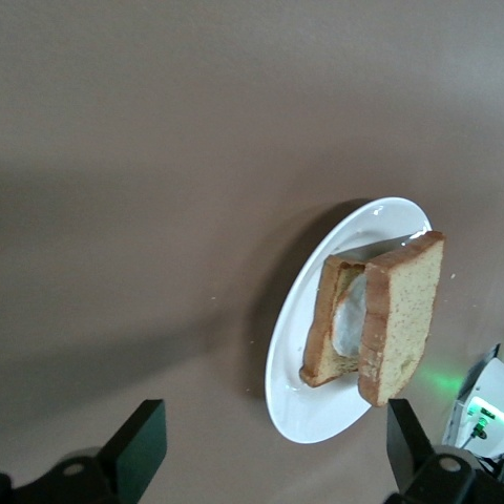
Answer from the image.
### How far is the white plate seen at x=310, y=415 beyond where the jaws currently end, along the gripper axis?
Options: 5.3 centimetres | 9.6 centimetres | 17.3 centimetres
17.3 centimetres

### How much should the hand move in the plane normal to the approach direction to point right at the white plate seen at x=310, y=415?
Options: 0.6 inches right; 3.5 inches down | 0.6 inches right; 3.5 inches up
0.6 inches right; 3.5 inches down

